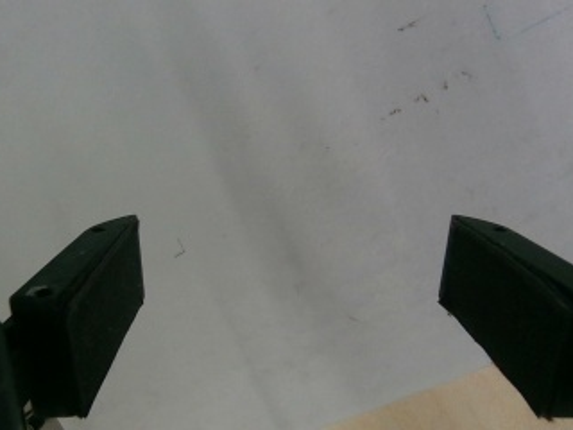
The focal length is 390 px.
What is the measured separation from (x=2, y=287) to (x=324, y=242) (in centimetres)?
15.4

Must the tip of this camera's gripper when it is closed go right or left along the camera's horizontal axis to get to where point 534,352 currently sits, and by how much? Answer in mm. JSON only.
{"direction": "right", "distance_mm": 44}

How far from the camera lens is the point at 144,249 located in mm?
170

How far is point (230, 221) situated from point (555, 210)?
0.430 feet

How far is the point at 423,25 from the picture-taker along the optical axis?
0.495 ft

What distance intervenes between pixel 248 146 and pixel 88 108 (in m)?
0.070

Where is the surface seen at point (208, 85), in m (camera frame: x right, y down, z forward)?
(-0.032, -0.053, 0.157)

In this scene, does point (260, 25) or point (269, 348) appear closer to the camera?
point (260, 25)

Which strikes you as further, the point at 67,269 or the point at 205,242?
the point at 205,242

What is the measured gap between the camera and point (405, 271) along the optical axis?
0.553ft

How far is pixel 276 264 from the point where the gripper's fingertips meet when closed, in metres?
0.059

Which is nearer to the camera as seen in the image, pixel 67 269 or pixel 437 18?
pixel 67 269

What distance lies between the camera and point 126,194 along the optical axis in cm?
16.6

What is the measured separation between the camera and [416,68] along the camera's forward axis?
15.4 centimetres

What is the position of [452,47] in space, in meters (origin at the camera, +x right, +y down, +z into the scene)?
(0.062, -0.064, 0.152)

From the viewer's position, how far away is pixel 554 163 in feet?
0.521

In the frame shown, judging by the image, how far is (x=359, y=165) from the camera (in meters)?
0.161

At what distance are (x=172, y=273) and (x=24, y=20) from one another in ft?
0.407

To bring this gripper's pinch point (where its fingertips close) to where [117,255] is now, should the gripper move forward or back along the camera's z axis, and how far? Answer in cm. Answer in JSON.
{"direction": "back", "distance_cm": 2.9}

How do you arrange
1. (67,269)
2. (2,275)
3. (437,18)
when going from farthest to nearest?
(2,275) > (437,18) > (67,269)

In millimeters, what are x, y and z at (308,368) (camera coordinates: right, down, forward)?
(10, 70, 178)

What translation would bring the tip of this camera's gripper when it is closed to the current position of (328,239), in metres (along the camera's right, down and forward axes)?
(0.018, 0.004, 0.054)

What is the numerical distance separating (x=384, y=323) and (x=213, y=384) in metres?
0.083

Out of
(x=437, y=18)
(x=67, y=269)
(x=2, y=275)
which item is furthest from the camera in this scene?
(x=2, y=275)

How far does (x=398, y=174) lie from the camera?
161 millimetres

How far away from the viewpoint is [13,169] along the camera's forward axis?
0.165 metres

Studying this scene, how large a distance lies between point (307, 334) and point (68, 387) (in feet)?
0.396
